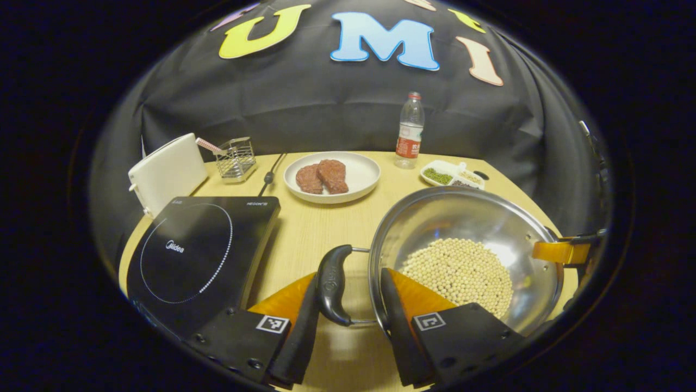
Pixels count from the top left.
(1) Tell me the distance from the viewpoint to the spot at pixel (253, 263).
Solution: About 15.7 centimetres.
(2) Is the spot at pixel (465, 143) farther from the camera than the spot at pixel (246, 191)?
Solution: Yes.
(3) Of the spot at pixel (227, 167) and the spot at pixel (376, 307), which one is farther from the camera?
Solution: The spot at pixel (227, 167).
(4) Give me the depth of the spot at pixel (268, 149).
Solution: About 53.4 centimetres.
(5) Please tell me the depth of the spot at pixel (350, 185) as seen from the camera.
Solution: About 36.9 centimetres.
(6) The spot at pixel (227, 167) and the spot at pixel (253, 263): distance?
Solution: About 38.2 centimetres.
